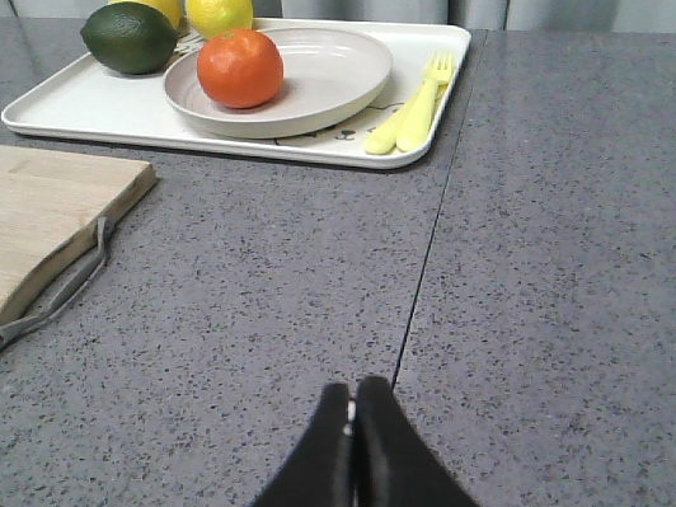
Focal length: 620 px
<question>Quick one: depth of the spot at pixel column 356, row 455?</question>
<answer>about 88 mm</answer>
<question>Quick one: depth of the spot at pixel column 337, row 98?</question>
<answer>about 546 mm</answer>
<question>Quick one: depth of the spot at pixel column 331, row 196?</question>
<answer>about 439 mm</answer>
